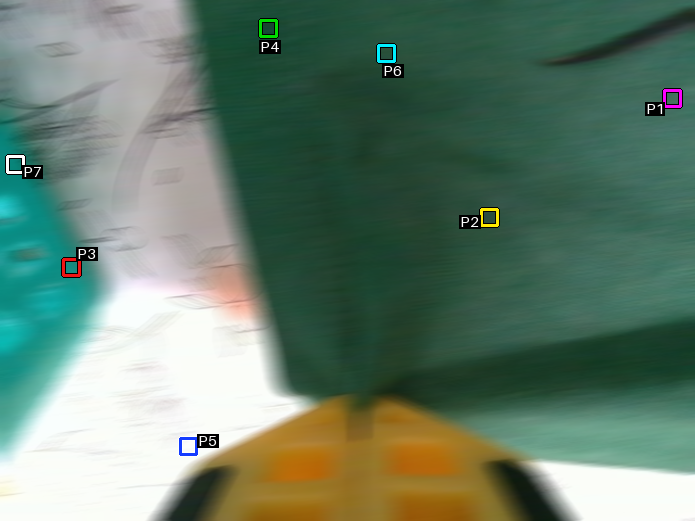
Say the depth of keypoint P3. 10.8 centimetres
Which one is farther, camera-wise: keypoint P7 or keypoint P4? Keypoint P7
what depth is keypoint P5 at 14.1 centimetres
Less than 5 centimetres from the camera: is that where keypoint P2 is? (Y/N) N
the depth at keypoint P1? 7.1 centimetres
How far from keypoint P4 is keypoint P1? 7.2 centimetres
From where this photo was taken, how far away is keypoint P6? 7.5 centimetres
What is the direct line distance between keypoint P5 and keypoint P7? 9.8 centimetres
